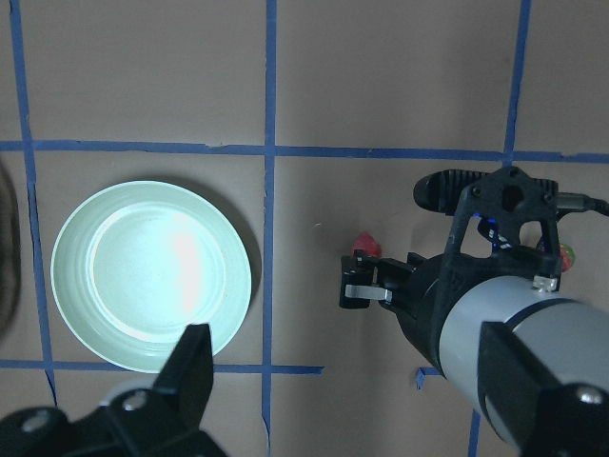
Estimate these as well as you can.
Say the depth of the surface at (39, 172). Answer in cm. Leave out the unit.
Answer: 43.9
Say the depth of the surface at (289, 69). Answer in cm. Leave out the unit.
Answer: 42.3
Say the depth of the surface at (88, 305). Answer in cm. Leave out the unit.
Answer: 45.2
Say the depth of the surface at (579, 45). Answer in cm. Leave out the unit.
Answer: 42.3
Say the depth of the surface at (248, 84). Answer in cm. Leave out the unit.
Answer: 42.5
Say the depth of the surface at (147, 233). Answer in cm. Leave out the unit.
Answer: 44.7
